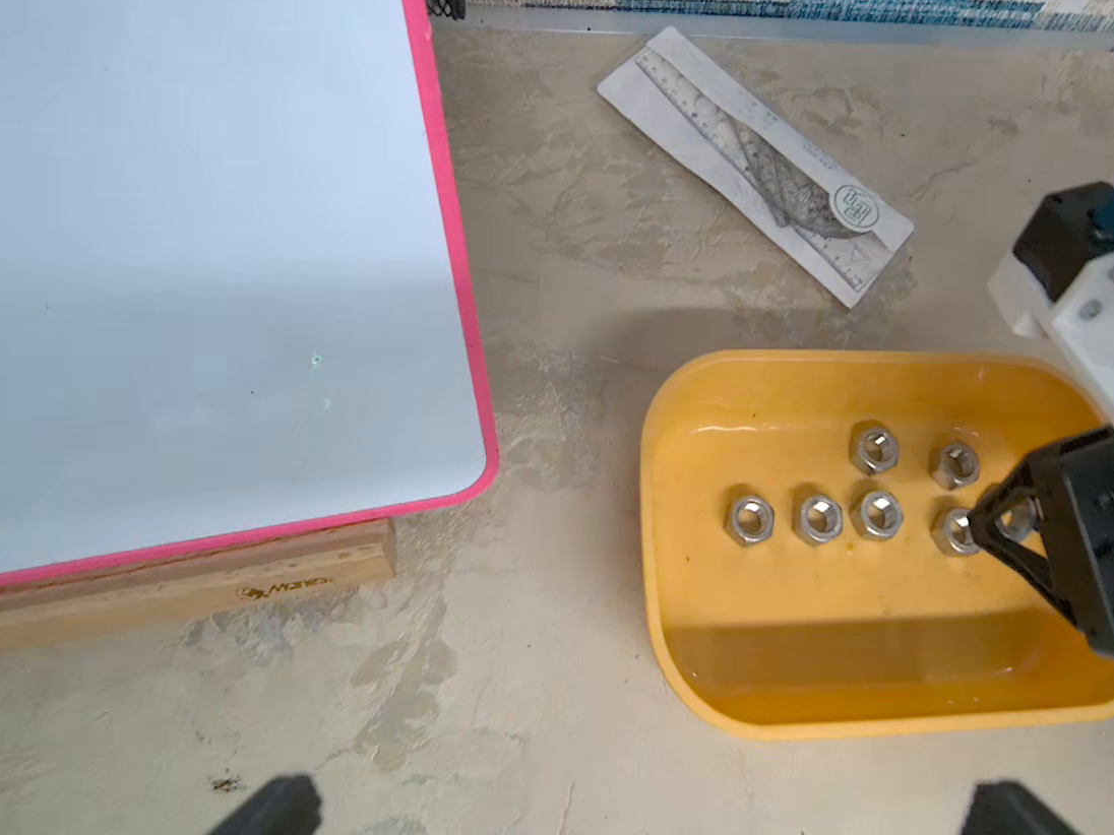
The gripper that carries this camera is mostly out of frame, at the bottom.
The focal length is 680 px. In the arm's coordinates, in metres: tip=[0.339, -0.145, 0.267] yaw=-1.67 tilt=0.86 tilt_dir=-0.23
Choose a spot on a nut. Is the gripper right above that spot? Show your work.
Nut: pixel (875, 514)
Where the gripper would land: (578, 749)
Error right in the picture ≈ 0.159 m
Error up in the picture ≈ 0.111 m
Picture right, in the arm's axes = (cos(yaw), sin(yaw)) = (cos(-1.67), sin(-1.67)) = (-0.099, -0.995)
Picture up, in the arm's axes = (-sin(yaw), cos(yaw)) = (0.995, -0.099)
Move = error right · picture right + error up · picture up = 0.159 · (-0.099, -0.995) + 0.111 · (0.995, -0.099) = (0.095, -0.169) m
New position = tip + move = (0.339, -0.145) + (0.095, -0.169) = (0.434, -0.314) m
Length of the move = √(0.095² + (-0.169)²) = 0.194 m
Lined up (within 0.02 m)? 0.194 ≥ 0.02, so no
